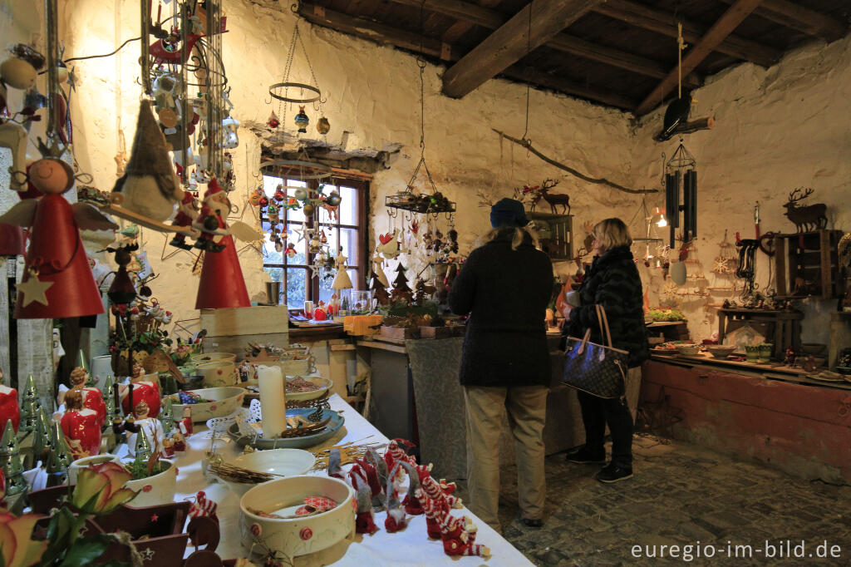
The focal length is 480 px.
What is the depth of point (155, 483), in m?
0.896
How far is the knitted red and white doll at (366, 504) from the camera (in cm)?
95.5
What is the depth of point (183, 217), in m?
0.781
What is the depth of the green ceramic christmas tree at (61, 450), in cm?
97.5
